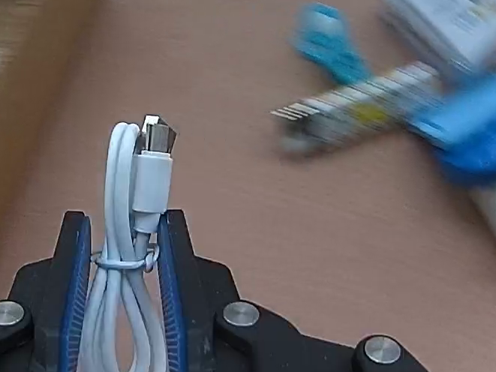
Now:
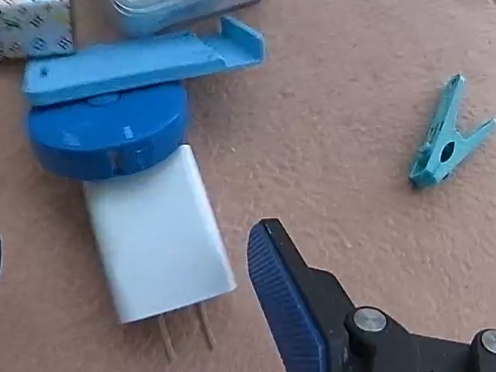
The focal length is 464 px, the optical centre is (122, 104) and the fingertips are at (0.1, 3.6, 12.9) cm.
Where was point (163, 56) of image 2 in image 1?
out of view
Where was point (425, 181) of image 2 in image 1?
out of view
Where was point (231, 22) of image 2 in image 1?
out of view
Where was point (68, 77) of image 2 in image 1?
[454, 123]
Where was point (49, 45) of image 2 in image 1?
[426, 105]
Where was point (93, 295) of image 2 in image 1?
out of view
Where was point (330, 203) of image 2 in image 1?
out of view
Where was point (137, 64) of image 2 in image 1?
[488, 103]
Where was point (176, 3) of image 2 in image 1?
[486, 55]
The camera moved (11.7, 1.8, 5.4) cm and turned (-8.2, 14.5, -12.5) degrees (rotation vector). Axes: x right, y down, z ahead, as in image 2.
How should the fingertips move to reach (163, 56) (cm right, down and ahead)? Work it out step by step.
Match in image 1: out of view, so can't triangulate
Estimated depth ≈ 15.1 cm
Right of the camera = (x - centre x) · depth / focal length = (163 - 122) · 15.1 / 464 = 1.3 cm
Down from the camera = (y - centre y) · depth / focal length = (56 - 104) · 15.1 / 464 = -1.6 cm
Offset = (right, down, depth) - fingertips = (1.3, -1.6, 15.1) - (0.1, 3.6, 12.9) = (1.2, -5.2, 2.2) cm
Between the fingers? no
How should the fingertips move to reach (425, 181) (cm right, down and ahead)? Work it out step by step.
Match in image 1: out of view, so can't triangulate
Estimated depth ≈ 15.1 cm
Right of the camera ≈ 11.8 cm
Down from the camera ≈ 3.0 cm
Offset = (right, down, depth) - fingertips = (11.8, 3.0, 15.1) - (0.1, 3.6, 12.9) = (11.7, -0.6, 2.2) cm
Between the fingers? no
